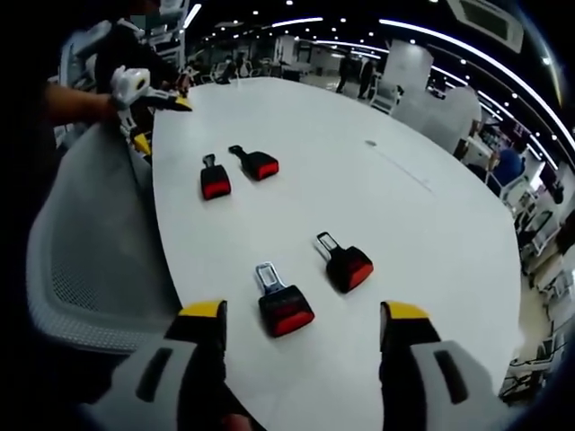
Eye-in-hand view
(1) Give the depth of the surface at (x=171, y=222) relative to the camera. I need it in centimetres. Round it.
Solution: 26
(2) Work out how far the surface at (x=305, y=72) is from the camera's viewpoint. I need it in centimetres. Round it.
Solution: 415
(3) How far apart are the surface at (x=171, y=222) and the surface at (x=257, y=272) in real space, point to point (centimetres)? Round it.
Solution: 17
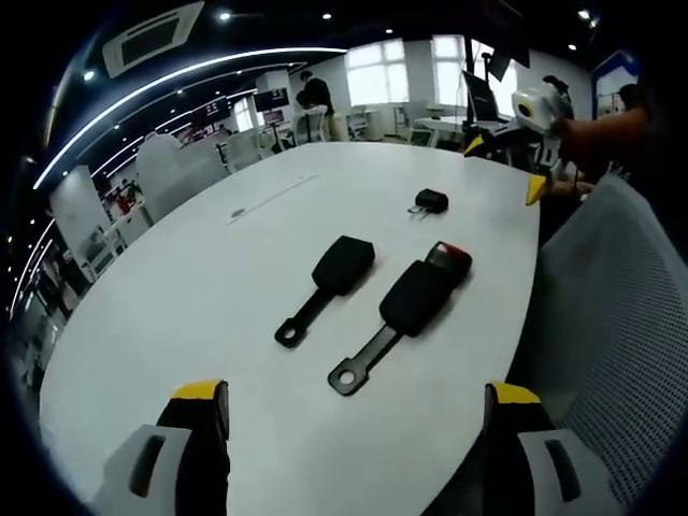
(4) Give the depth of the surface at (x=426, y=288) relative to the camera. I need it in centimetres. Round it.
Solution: 21
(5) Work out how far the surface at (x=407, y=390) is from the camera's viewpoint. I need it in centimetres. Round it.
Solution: 17
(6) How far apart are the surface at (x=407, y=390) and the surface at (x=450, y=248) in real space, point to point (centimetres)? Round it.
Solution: 16
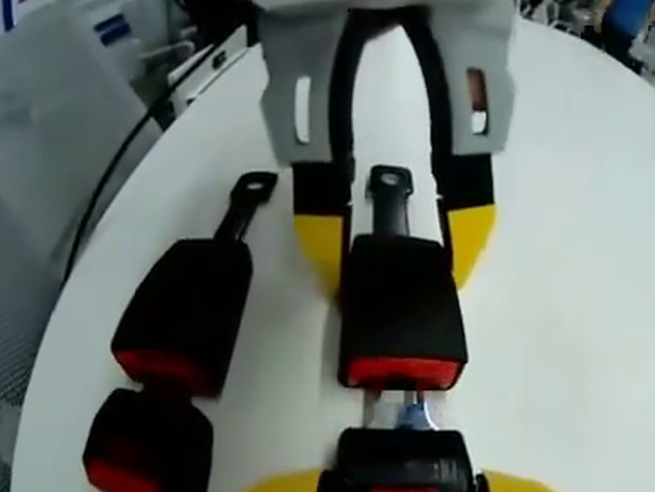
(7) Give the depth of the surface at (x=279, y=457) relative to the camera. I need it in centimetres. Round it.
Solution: 12
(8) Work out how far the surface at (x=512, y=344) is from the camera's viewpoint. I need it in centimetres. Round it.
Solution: 16
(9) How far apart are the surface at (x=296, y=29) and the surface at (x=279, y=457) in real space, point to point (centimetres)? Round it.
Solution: 16
